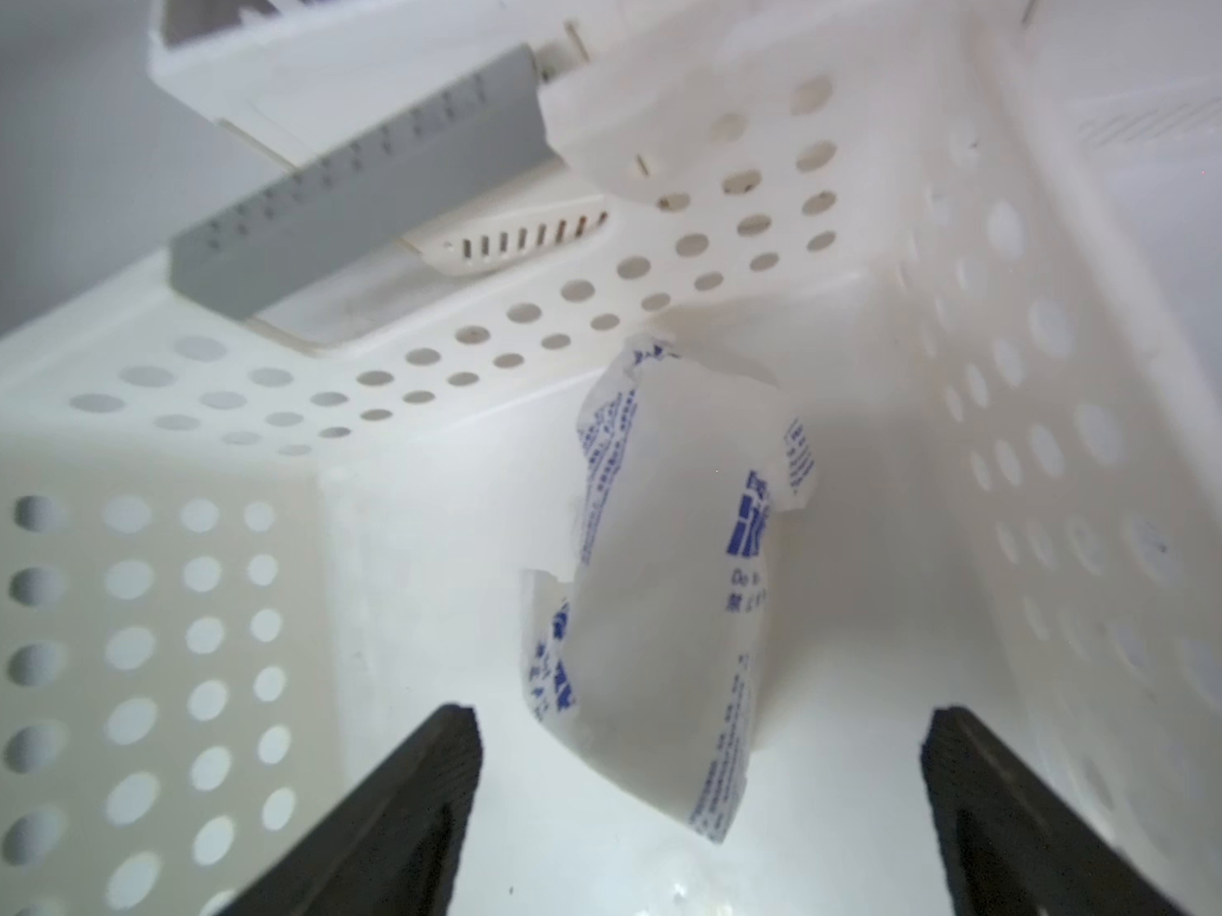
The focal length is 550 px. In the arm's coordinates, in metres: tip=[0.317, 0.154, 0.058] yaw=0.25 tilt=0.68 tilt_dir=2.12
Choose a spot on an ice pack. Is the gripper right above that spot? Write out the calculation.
Ice pack: pixel (664, 580)
Going straight down, the gripper lands at: (705, 717)
Gap right in the picture ≈ -0.008 m
Gap up in the picture ≈ 0.024 m
Picture right, in the arm's axes = (cos(yaw), sin(yaw)) = (cos(0.25), sin(0.25)) = (0.969, 0.247)
Picture up, in the arm's axes = (-sin(yaw), cos(yaw)) = (-0.247, 0.969)
Move = gap right × picture right + gap up × picture up = -0.008 × (0.969, 0.247) + 0.024 × (-0.247, 0.969) = (-0.014, 0.021) m
Target = tip + move = (0.317, 0.154) + (-0.014, 0.021) = (0.303, 0.175) m
Length of the move = √((-0.014)² + 0.021²) = 0.025 m
Lined up (within 0.02 m)? 0.025 ≥ 0.02, so no
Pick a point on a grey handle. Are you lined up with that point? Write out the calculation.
Grey handle: pixel (359, 206)
Going straight down, the gripper lands at: (705, 717)
Gap right in the picture ≈ -0.059 m
Gap up in the picture ≈ 0.087 m
Picture right, in the arm's axes = (cos(yaw), sin(yaw)) = (cos(0.25), sin(0.25)) = (0.969, 0.247)
Picture up, in the arm's axes = (-sin(yaw), cos(yaw)) = (-0.247, 0.969)
Move = gap right × picture right + gap up × picture up = -0.059 × (0.969, 0.247) + 0.087 × (-0.247, 0.969) = (-0.079, 0.070) m
Target = tip + move = (0.317, 0.154) + (-0.079, 0.070) = (0.238, 0.224) m
Length of the move = √((-0.079)² + 0.070²) = 0.106 m
Lined up (within 0.02 m)? 0.106 ≥ 0.02, so no
